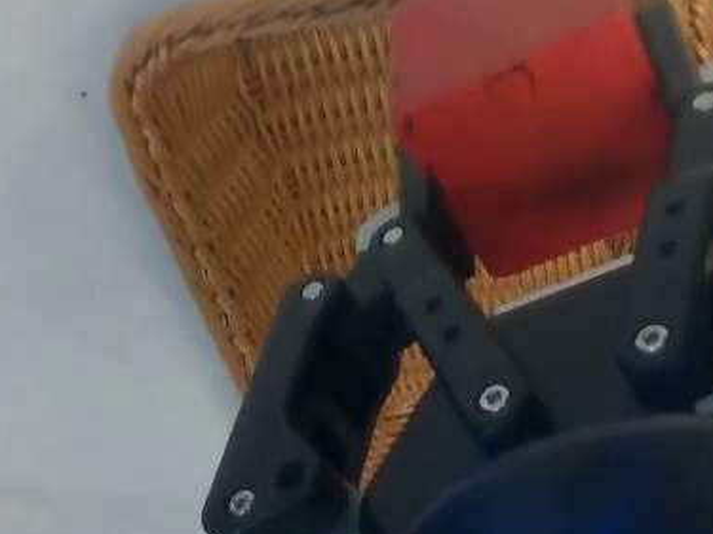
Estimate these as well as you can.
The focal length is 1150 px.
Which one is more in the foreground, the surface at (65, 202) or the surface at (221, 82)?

The surface at (221, 82)

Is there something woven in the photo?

Yes, there is a woven tan container below the gripper.

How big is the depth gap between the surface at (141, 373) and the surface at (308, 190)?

9.2cm

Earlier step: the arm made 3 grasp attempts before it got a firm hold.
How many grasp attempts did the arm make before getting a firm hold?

3 attempts

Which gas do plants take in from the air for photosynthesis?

Carbon dioxide

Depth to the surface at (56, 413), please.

59.0cm

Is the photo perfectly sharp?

No, the image is somewhat soft and blurry.

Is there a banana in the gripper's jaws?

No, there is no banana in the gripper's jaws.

